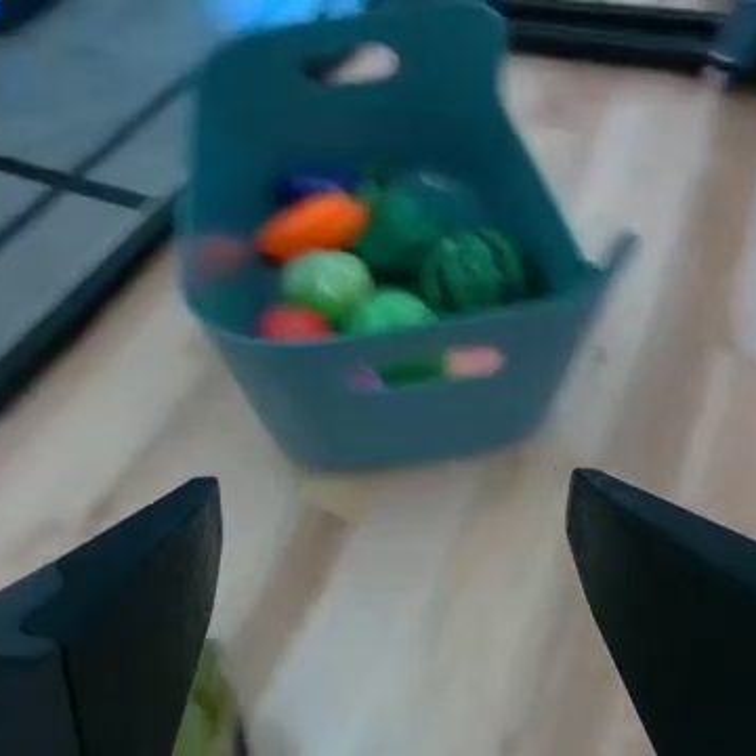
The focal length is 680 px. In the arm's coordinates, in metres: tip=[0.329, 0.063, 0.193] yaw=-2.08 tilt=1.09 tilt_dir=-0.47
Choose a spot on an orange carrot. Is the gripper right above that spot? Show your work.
Orange carrot: pixel (313, 219)
Going straight down, the gripper lands: below the image
Gap right in the image ~ -0.031 m
Gap up in the image ~ 0.312 m
Image right, in the arm's axes = (cos(yaw), sin(yaw)) = (cos(-2.08), sin(-2.08)) = (-0.487, -0.873)
Image up, in the arm's axes = (-sin(yaw), cos(yaw)) = (0.873, -0.487)
Move = gap right * image right + gap up * image up = -0.031 * (-0.487, -0.873) + 0.312 * (0.873, -0.487) = (0.287, -0.125) m
Goal = tip + move = (0.329, 0.063) + (0.287, -0.125) = (0.616, -0.062) m
Distance to move = sqrt(0.287**2 + (-0.125)**2) = 0.313 m
Lined up (within 0.02 m)? 0.313 >= 0.02, so no
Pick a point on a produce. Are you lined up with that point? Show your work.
Produce: pixel (326, 282)
Going straight down, the gripper lands: below the image
Gap right in the image ~ -0.022 m
Gap up in the image ~ 0.241 m
Image right, in the arm's axes = (cos(yaw), sin(yaw)) = (cos(-2.08), sin(-2.08)) = (-0.487, -0.873)
Image up, in the arm's axes = (-sin(yaw), cos(yaw)) = (0.873, -0.487)
Move = gap right * image right + gap up * image up = -0.022 * (-0.487, -0.873) + 0.241 * (0.873, -0.487) = (0.221, -0.098) m
Goal = tip + move = (0.329, 0.063) + (0.221, -0.098) = (0.550, -0.035) m
Distance to move = sqrt(0.221**2 + (-0.098)**2) = 0.242 m
Lined up (within 0.02 m)? 0.242 >= 0.02, so no
